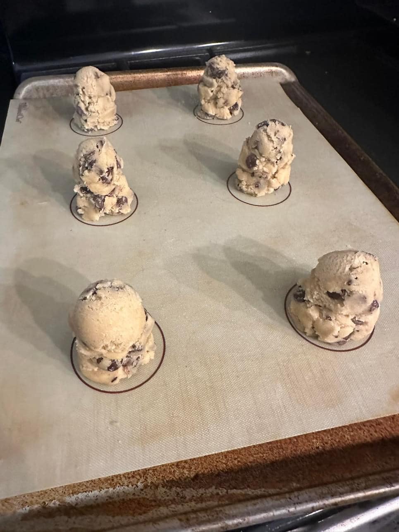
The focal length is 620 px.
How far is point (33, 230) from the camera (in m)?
0.424
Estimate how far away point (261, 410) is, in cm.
33.8
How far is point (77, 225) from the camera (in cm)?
43.1
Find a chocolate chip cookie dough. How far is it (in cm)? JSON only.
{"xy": [111, 331], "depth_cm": 33.4}
